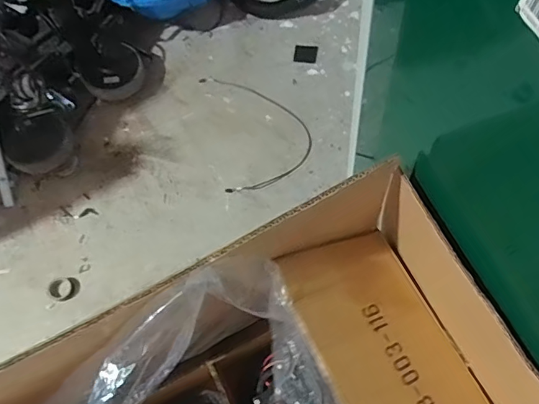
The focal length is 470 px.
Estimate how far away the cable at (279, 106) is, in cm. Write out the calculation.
Edges: (210, 76), (239, 192)
Physical size ≈ 29.1 cm
Size in the image = √((239 - 210)² + (192 - 76)²) = 120 px
Distance from the camera = focal length × physical size / size in the image = 470 × 29.1 / 120 = 114.0 cm
